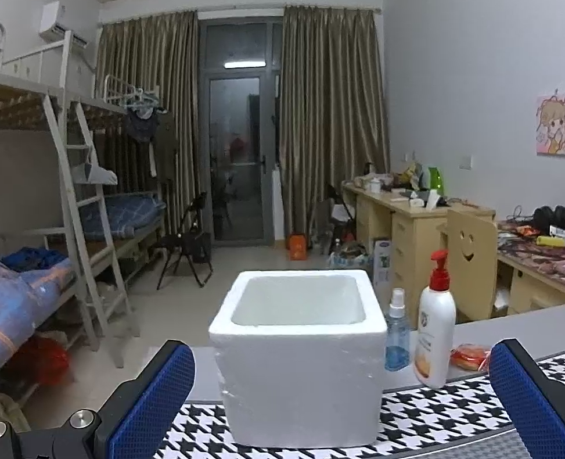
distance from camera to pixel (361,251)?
Around 269 cm.
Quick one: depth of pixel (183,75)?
Around 357 cm.
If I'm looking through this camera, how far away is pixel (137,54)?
Around 350 cm.
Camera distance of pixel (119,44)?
Around 345 cm.
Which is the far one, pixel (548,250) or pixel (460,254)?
Pixel (460,254).
